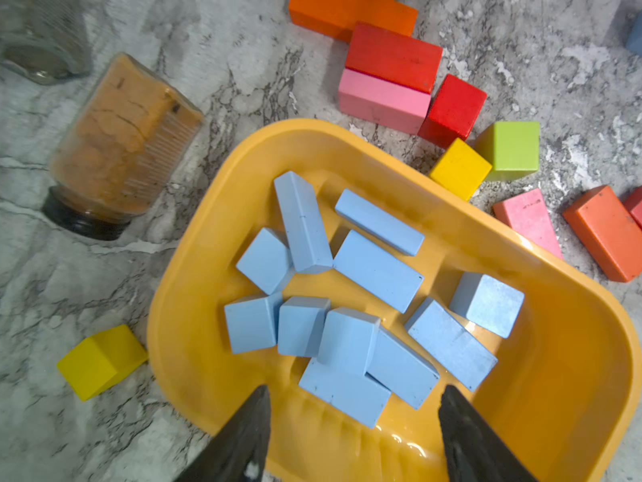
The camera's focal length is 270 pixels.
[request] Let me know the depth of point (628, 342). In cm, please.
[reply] around 11.8cm
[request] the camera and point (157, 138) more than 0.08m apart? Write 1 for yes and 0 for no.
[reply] 1
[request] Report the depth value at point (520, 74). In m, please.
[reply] around 0.185m
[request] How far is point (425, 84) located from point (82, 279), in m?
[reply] around 0.278m
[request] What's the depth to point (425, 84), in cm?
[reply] around 16.5cm
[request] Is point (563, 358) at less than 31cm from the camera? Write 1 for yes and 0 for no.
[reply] 1
